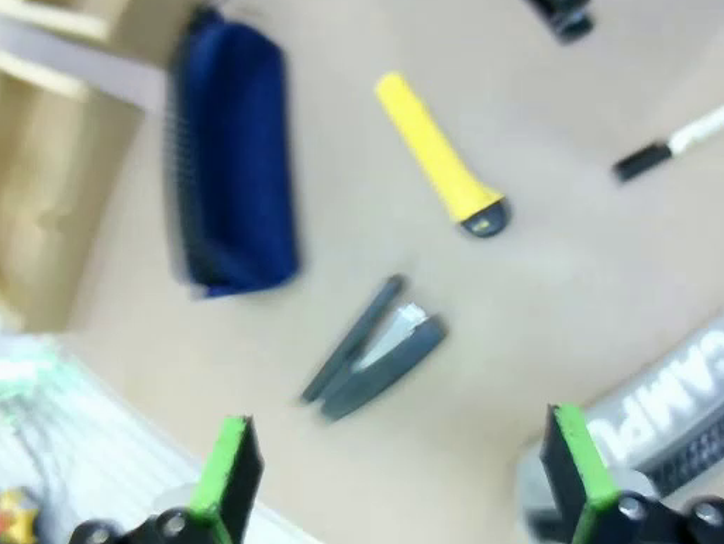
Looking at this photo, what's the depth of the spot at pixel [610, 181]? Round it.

0.34 m

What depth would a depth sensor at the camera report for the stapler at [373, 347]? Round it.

0.38 m

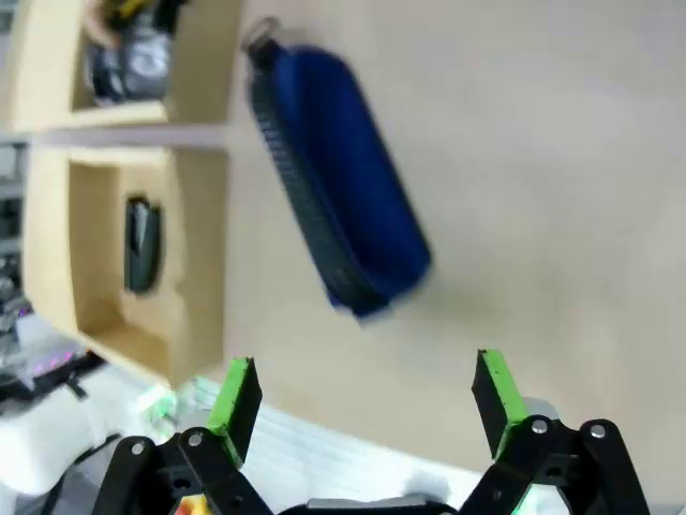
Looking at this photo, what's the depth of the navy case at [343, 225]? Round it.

0.28 m

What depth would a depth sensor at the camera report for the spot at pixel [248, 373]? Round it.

0.13 m

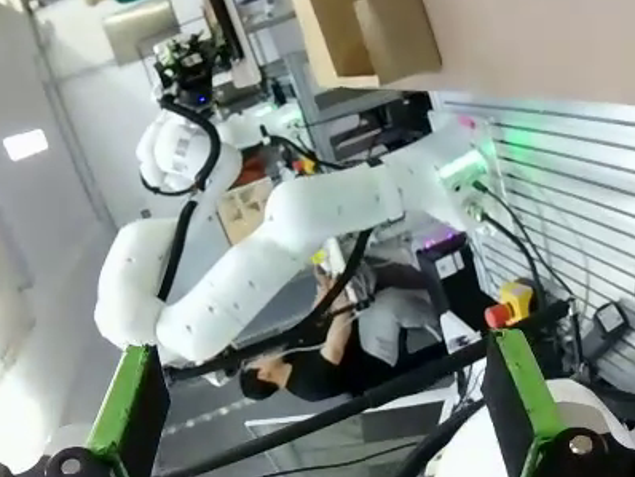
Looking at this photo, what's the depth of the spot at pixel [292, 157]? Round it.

2.76 m

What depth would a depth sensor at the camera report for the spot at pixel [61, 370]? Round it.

3.43 m

